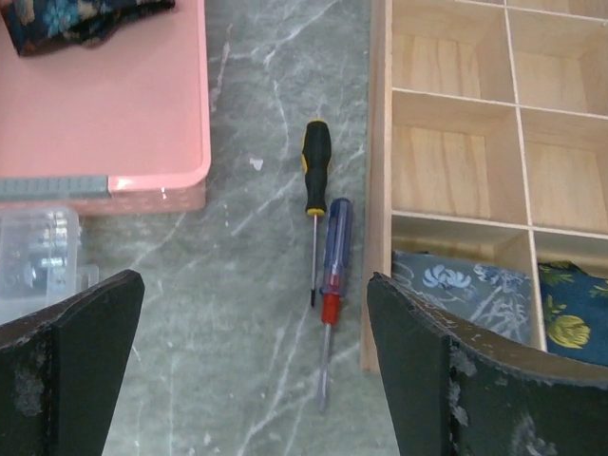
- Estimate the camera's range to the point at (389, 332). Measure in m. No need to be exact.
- about 0.12m
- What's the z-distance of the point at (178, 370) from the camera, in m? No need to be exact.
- about 0.30m
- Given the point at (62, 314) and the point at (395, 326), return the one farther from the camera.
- the point at (395, 326)
